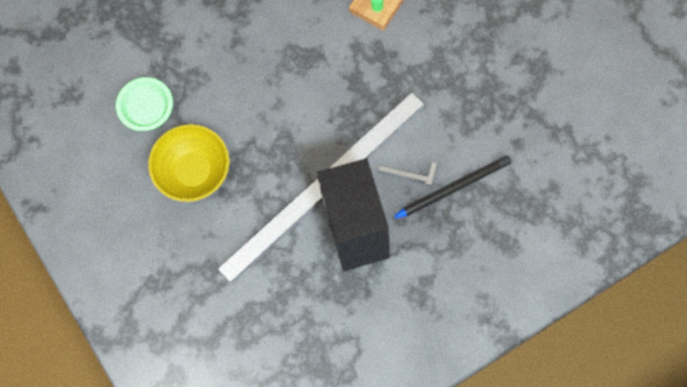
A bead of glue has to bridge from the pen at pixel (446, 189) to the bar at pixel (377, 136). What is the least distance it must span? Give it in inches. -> 2.5
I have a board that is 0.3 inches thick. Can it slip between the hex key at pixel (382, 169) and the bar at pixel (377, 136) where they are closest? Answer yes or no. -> yes
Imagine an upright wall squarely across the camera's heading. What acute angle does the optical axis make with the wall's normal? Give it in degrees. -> 73
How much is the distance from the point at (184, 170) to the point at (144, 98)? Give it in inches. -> 3.6
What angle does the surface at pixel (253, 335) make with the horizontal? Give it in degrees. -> 0
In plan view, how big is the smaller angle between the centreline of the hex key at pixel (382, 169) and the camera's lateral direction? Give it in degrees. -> 15
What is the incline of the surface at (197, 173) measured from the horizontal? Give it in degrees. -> 0
